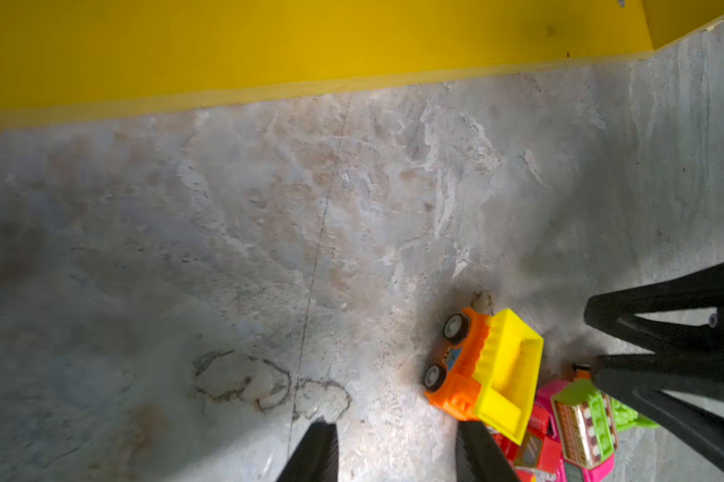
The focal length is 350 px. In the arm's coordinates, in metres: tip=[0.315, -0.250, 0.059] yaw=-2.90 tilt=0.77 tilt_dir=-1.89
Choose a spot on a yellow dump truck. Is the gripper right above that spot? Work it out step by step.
Yellow dump truck: pixel (490, 371)
Spot straight below the gripper: (337, 393)
Offset right in the image ≈ 0.050 m
Offset up in the image ≈ 0.009 m
Image right, in the arm's axes = (cos(yaw), sin(yaw)) = (cos(-2.90), sin(-2.90)) = (-0.971, -0.239)
Image up, in the arm's axes = (-sin(yaw), cos(yaw)) = (0.239, -0.971)
Move = offset right · image right + offset up · image up = 0.050 · (-0.971, -0.239) + 0.009 · (0.239, -0.971) = (-0.046, -0.021) m
New position = tip + move = (0.315, -0.250) + (-0.046, -0.021) = (0.269, -0.271) m
Length of the move = √((-0.046)² + (-0.021)²) = 0.051 m
Lined up (within 0.02 m)? 0.051 ≥ 0.02, so no
